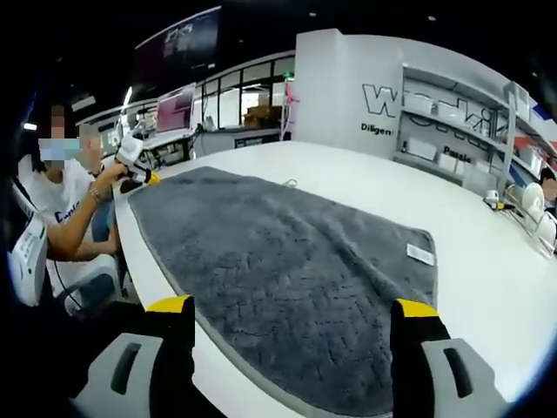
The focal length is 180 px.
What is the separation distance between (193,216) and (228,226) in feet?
0.28

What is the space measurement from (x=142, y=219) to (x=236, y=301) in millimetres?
289

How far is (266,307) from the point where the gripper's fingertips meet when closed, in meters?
0.06

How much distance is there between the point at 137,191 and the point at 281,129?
275.2 cm

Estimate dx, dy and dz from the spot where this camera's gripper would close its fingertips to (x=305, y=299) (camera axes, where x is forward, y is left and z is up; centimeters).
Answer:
(4.7, -0.7, -2.9)

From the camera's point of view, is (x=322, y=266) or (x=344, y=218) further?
(x=344, y=218)

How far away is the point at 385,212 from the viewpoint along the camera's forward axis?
1.182 feet

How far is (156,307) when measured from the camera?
7.5 centimetres

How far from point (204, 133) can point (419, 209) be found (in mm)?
3048

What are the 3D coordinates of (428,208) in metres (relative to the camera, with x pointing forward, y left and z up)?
(0.399, -0.388, 0.022)

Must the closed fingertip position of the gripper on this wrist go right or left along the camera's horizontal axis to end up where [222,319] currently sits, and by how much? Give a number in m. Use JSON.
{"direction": "left", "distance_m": 0.073}

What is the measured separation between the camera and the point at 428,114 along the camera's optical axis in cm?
142.5

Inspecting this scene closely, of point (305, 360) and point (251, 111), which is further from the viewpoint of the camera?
point (251, 111)

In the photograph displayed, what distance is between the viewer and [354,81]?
2114 millimetres

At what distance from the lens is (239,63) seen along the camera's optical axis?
129.49 inches

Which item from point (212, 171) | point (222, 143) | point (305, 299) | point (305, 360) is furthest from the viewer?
point (222, 143)

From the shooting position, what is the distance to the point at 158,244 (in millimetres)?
236

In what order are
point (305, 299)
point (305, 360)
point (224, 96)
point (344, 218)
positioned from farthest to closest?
point (224, 96), point (344, 218), point (305, 299), point (305, 360)

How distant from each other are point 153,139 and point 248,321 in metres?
0.91

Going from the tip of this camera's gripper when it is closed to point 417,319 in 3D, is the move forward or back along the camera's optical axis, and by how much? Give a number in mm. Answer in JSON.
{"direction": "back", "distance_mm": 60}

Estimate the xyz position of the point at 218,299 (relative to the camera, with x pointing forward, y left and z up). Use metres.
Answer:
(0.168, 0.072, -0.085)

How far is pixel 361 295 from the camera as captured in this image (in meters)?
0.17

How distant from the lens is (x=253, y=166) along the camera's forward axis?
63.2 centimetres

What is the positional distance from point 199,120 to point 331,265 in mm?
6599

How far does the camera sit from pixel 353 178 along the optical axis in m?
0.56

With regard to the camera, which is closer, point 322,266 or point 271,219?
point 322,266

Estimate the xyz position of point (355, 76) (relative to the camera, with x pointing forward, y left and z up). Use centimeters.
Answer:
(206.3, -103.2, 214.9)
